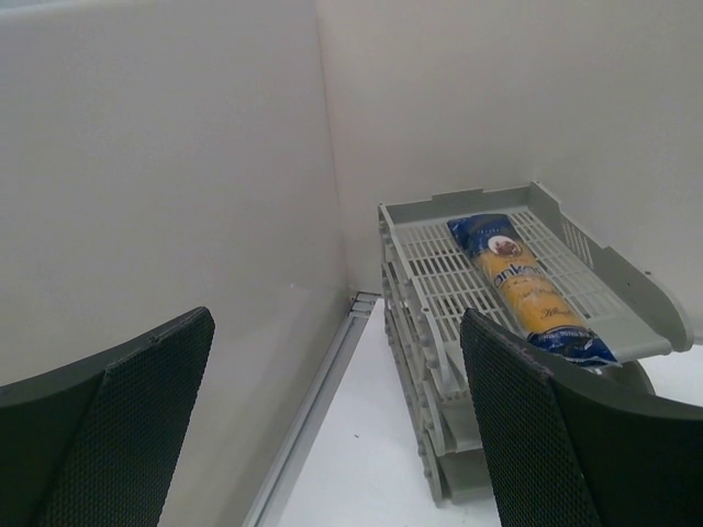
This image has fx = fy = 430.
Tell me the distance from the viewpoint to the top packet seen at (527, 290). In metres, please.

0.455

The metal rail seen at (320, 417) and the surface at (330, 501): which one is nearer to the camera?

surface at (330, 501)

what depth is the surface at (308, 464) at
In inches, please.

23.0

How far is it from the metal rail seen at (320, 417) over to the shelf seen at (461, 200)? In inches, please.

15.7

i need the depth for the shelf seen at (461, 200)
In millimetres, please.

654

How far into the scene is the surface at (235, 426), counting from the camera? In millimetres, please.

522

